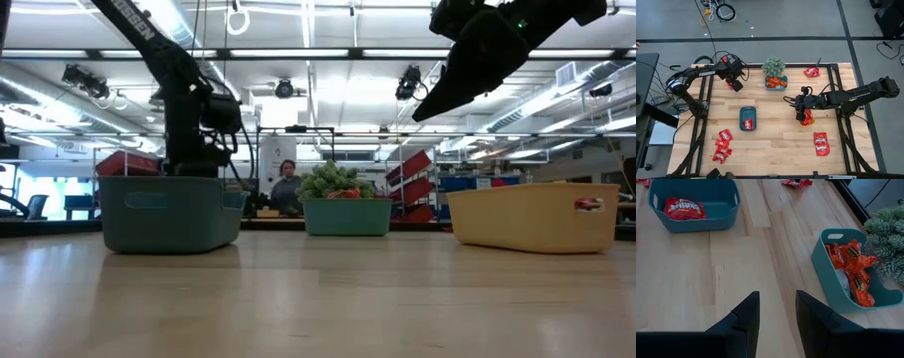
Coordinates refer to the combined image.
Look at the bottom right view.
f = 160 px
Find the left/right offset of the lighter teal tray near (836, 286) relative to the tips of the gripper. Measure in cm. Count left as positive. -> -11
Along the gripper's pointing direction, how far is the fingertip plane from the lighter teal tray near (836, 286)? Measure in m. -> 0.13
